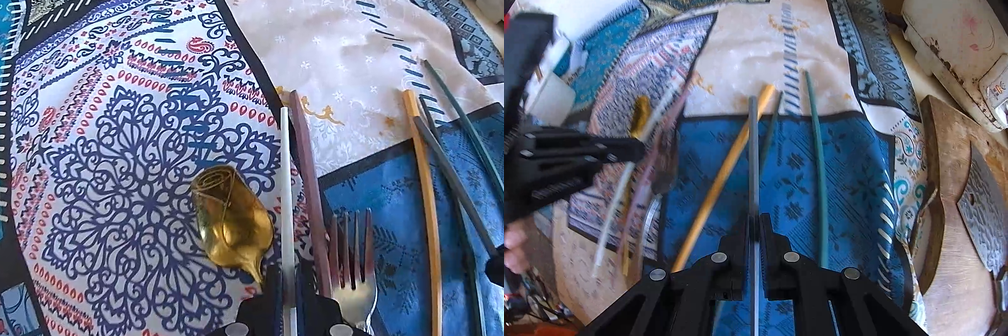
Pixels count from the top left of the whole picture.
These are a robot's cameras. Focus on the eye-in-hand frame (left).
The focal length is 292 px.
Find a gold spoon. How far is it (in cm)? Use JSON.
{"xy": [231, 223], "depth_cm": 12.3}
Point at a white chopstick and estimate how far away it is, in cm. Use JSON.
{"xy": [286, 191], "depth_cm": 12.8}
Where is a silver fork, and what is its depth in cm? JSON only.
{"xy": [354, 271], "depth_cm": 14.0}
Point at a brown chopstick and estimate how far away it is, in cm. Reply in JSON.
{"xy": [309, 181], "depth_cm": 14.3}
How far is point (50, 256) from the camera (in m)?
0.115
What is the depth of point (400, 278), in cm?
14.4
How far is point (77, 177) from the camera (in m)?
0.126
